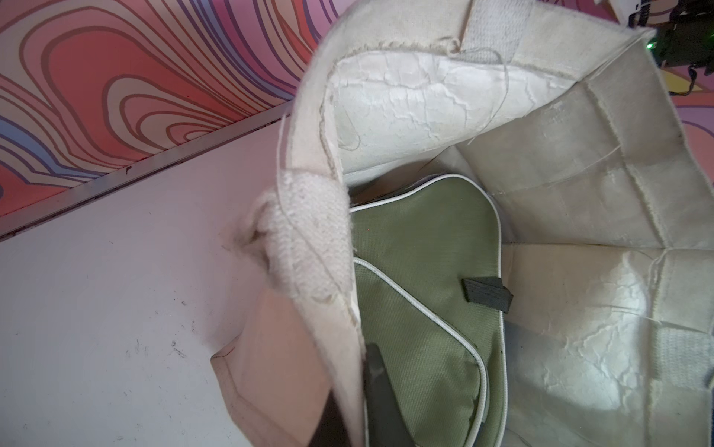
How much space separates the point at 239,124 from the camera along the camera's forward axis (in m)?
0.409

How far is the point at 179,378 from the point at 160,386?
0.019 m

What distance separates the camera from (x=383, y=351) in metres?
0.180

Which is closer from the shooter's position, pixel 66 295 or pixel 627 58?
pixel 627 58

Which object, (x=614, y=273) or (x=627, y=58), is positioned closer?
(x=627, y=58)

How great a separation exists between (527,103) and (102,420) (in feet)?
1.576

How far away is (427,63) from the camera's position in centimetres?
12.4

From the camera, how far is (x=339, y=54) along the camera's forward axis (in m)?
0.101

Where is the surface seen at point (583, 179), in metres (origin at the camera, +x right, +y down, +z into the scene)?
(0.169, -0.028, 0.187)

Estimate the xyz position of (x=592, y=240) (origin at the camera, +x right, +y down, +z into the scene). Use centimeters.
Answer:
(19.6, 1.6, 20.8)

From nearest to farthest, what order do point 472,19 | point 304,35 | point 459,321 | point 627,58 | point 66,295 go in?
point 472,19 → point 627,58 → point 459,321 → point 66,295 → point 304,35

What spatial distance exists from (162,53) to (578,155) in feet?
1.332

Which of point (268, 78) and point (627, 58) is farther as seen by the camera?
point (268, 78)

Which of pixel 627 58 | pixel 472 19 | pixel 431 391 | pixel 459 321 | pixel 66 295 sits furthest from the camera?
pixel 66 295

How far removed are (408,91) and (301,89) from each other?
0.218 feet

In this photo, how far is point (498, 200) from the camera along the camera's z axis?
26.9 cm

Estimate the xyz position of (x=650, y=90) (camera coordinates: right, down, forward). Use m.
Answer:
(0.163, -0.068, 0.139)

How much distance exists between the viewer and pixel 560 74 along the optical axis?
14.8cm

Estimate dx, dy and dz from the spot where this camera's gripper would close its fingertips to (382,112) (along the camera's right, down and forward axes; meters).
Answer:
(0.013, -0.105, 0.041)

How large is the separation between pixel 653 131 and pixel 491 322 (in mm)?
163

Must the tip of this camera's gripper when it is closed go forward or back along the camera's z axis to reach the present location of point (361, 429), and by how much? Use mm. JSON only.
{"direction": "back", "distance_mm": 29}

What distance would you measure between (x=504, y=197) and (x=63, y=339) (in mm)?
500

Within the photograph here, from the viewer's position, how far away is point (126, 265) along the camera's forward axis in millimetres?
308

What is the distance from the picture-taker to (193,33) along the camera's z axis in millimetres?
277

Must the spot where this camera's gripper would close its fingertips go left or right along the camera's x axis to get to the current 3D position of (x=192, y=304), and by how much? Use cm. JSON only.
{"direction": "left", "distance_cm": 20.9}

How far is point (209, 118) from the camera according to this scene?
0.375 meters

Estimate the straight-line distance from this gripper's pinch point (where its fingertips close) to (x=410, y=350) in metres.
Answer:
0.106
